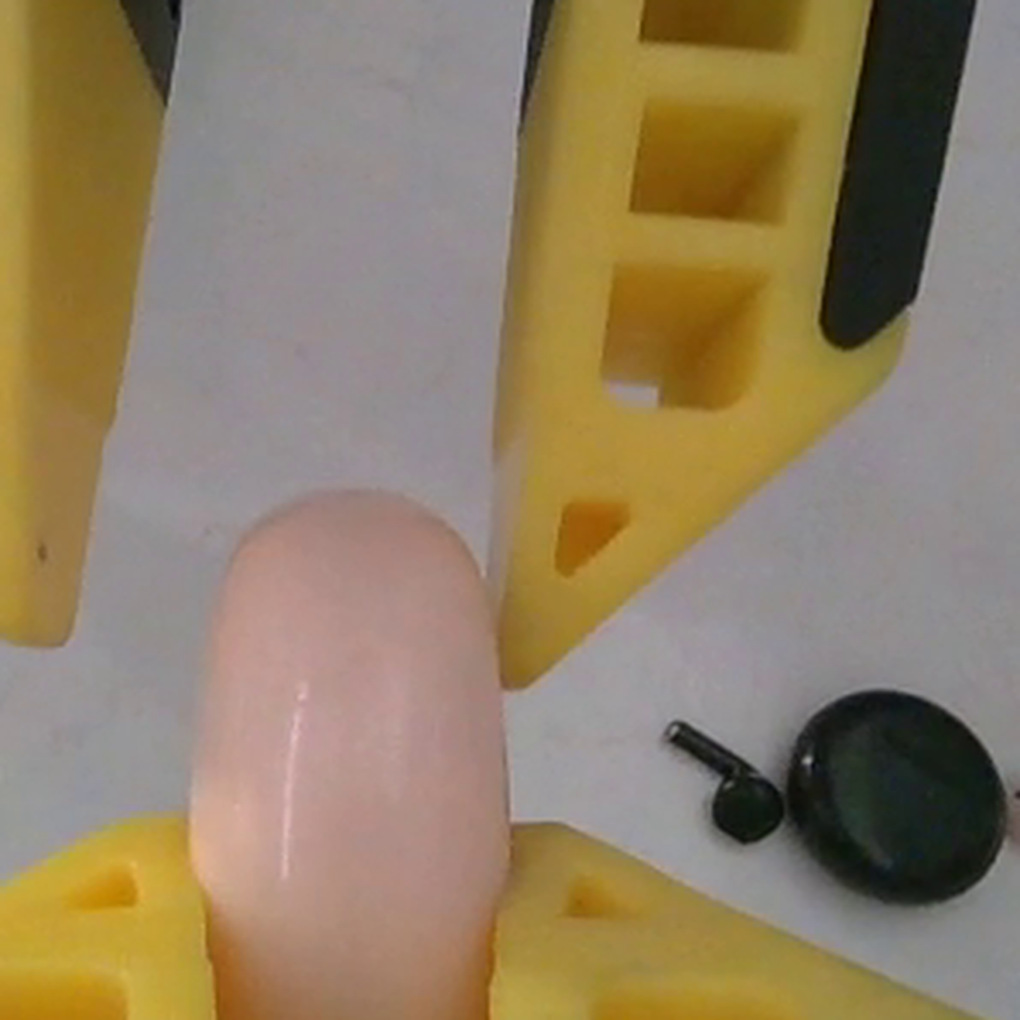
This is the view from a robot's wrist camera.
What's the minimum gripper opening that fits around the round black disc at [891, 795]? Approximately 5.0 cm.
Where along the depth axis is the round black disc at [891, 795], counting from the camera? That's 30.4 cm.
